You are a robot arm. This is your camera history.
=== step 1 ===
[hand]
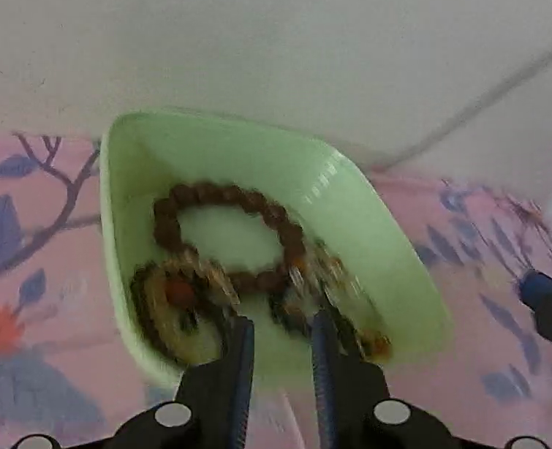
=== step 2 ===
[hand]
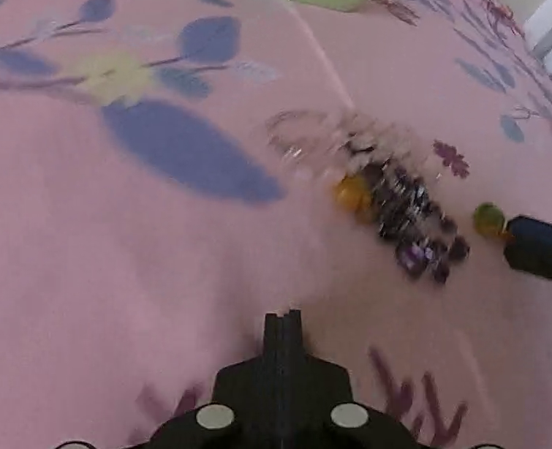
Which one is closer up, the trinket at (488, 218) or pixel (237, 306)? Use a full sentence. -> Checking the trinket at (488, 218) against pixel (237, 306), the one with less depth is pixel (237, 306).
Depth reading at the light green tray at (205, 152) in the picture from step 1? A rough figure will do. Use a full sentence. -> The depth at the light green tray at (205, 152) in the picture from step 1 is 11 in.
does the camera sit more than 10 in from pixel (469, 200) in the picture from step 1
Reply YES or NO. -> YES
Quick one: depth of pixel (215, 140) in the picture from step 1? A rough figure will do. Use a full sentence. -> In camera coordinates, pixel (215, 140) in the picture from step 1 has a depth of 11 in.
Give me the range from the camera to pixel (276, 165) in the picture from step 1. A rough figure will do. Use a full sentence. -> From where the picture was taken, pixel (276, 165) in the picture from step 1 is about 12 in away.
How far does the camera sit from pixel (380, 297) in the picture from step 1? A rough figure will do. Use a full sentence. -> Seen from the camera, pixel (380, 297) in the picture from step 1 lies at a depth of 11 in.
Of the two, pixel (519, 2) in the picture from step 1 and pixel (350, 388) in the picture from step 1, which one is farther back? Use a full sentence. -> Comparing how far pixel (519, 2) in the picture from step 1 and pixel (350, 388) in the picture from step 1 are from the camera, the farther is pixel (519, 2) in the picture from step 1.
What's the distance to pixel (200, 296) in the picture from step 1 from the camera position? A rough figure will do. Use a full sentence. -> The photo places pixel (200, 296) in the picture from step 1 at a depth of 9 in.
